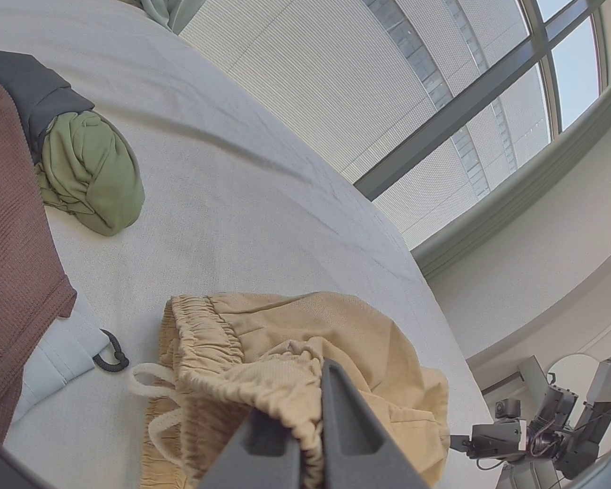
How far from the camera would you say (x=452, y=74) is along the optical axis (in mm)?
1077

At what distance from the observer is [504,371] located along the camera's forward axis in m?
1.751

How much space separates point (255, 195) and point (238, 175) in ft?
0.161

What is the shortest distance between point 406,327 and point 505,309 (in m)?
1.618

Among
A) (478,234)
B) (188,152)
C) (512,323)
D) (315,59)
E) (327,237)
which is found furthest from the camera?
(478,234)

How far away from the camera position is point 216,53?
2.826 feet

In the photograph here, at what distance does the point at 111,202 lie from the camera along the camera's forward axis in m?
0.175

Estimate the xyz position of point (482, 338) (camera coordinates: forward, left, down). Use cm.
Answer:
(158.7, -137.0, 74.5)

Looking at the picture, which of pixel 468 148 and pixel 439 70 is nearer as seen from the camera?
pixel 439 70

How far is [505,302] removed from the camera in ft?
5.093

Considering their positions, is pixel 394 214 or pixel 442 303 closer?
pixel 394 214

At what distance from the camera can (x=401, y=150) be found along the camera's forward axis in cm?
137.1

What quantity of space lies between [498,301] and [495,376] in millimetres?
873

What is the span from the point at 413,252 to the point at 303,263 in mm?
1667

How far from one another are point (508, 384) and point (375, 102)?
8.407 feet

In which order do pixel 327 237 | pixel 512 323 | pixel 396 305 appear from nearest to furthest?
pixel 327 237 → pixel 396 305 → pixel 512 323

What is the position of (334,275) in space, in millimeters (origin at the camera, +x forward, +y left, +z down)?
(463, -54, 59)

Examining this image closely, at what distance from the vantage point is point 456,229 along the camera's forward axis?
166.9 cm

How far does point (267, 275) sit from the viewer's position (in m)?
0.321

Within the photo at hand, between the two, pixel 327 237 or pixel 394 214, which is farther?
pixel 394 214

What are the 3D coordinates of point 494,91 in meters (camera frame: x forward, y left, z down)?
(1.044, -1.102, -0.876)

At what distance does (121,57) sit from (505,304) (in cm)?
241.8

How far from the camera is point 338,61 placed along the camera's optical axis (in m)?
0.980
